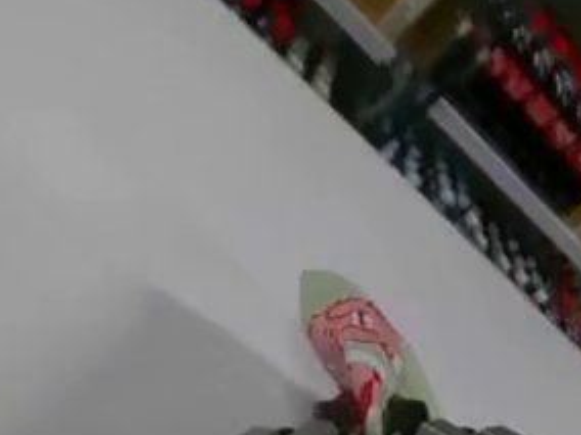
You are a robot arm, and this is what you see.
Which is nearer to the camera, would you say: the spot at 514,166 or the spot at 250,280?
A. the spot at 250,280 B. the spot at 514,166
A. the spot at 250,280
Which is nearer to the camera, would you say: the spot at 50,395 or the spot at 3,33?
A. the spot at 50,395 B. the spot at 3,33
A. the spot at 50,395
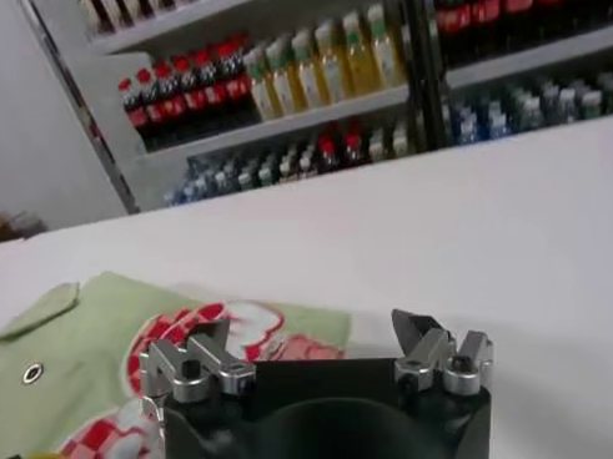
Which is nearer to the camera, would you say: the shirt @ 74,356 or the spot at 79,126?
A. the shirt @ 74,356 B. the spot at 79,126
A. the shirt @ 74,356
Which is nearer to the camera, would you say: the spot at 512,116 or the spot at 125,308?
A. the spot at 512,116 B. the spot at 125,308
B. the spot at 125,308
